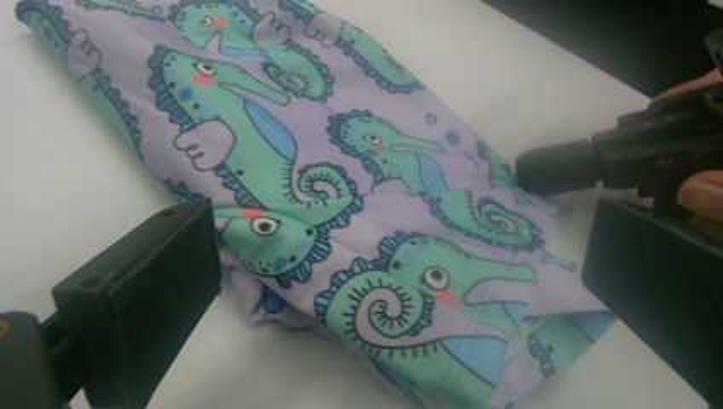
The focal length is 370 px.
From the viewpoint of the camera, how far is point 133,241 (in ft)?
0.229

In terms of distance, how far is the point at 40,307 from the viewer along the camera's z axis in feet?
0.411

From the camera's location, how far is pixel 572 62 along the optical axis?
1.204 ft

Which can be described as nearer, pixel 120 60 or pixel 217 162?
pixel 217 162

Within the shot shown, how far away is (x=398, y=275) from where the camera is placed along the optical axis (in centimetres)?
13.4

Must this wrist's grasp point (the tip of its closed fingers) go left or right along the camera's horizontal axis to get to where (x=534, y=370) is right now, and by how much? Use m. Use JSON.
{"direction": "right", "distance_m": 0.061}

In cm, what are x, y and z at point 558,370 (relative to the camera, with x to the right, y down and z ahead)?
(8.2, 6.9, 15.4)

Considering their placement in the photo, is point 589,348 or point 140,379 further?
point 589,348

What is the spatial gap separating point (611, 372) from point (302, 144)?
175 millimetres

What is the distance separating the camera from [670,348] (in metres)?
0.072

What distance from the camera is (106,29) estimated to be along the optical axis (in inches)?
7.07

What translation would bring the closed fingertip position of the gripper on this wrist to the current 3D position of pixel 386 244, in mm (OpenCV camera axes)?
(-1, 13, 28)

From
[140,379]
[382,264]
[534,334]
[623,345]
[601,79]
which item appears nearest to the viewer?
[140,379]

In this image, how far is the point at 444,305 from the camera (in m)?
0.131

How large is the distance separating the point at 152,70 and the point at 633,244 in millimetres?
191

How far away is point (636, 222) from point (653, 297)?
0.016 m

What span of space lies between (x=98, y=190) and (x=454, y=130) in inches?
7.22

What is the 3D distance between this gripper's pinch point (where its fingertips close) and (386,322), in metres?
0.039

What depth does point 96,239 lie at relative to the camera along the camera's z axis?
0.144 meters

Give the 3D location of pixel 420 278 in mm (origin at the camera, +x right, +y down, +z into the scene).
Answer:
(22, 27, 137)

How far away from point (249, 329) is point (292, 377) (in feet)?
0.077

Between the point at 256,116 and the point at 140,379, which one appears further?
the point at 256,116

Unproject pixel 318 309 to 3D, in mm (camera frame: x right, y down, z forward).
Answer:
(-15, 35, 125)

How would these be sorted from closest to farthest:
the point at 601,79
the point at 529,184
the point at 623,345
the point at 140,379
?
the point at 140,379 < the point at 623,345 < the point at 529,184 < the point at 601,79

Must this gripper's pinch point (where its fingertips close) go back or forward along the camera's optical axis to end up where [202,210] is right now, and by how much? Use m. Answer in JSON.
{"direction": "back", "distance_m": 0.028}

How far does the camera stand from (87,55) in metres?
0.176

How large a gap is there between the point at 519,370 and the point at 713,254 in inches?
4.01
